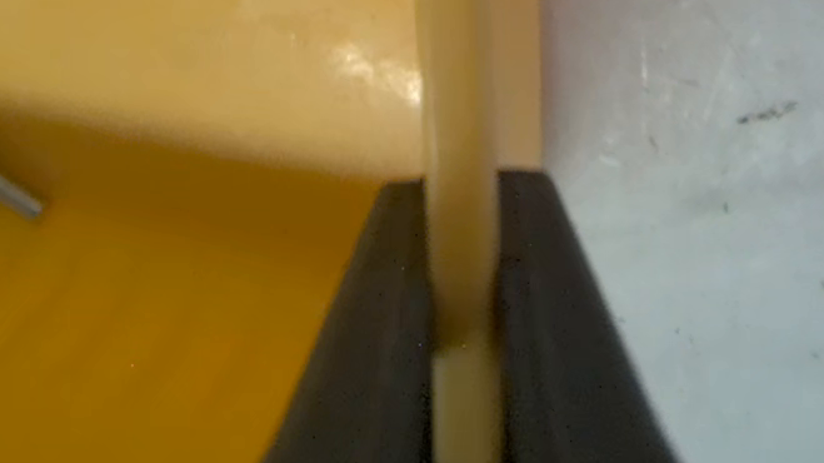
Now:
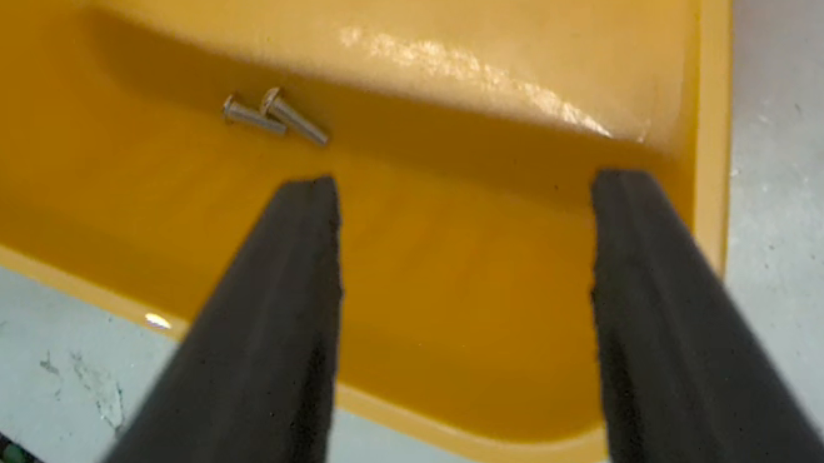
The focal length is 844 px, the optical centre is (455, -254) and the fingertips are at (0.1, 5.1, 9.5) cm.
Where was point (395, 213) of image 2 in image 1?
[123, 317]
